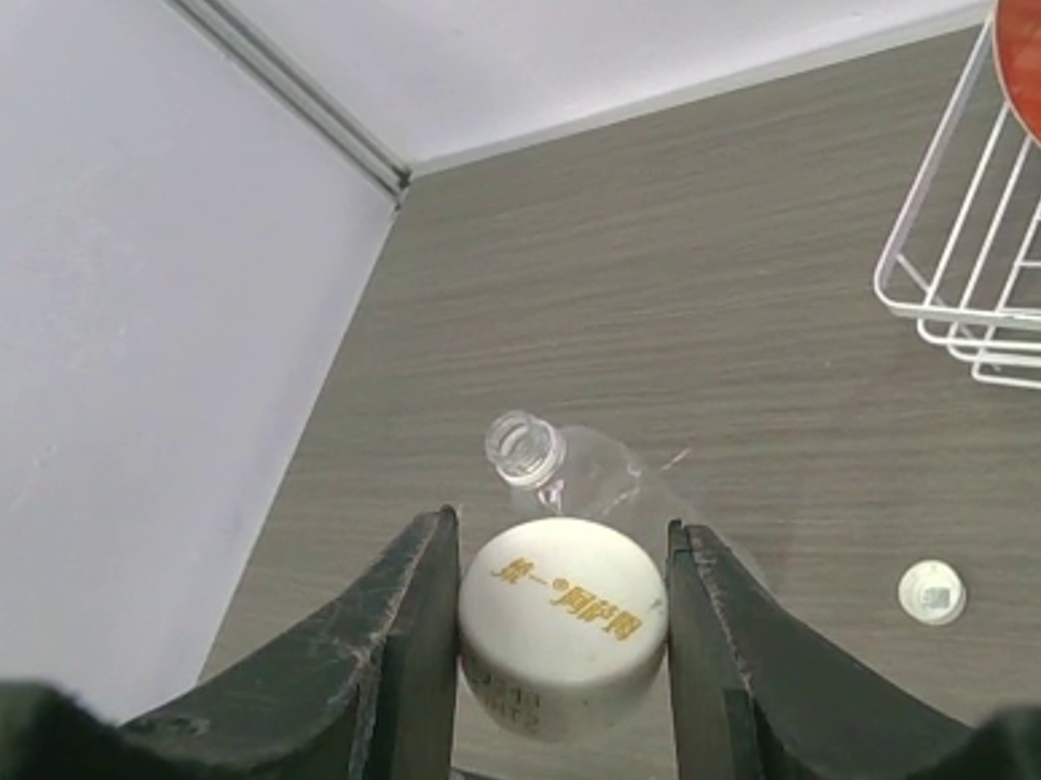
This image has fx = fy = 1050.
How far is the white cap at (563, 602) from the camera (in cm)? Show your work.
Physical span ≈ 2.9 cm
Edges: (563, 518), (563, 738)
Span in pixels = 738 − 518 = 220 px
Distance = focal length × physical span ÷ span in pixels = 1050 × 2.9 ÷ 220 = 13.8 cm
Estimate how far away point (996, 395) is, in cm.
56.3
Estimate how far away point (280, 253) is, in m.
1.03
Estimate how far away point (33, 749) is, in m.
0.04
